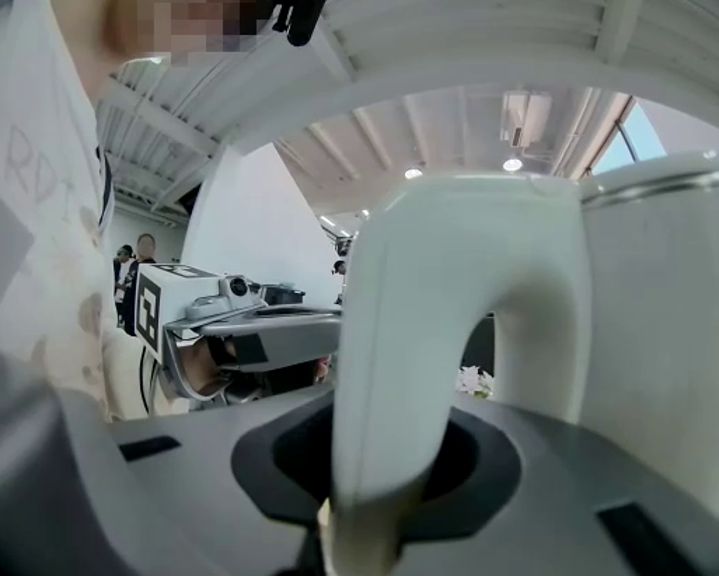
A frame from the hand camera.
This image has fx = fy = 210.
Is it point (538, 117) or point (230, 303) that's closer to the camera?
Point (230, 303)
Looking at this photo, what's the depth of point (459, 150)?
5.15 m
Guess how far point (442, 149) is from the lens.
5.30 m
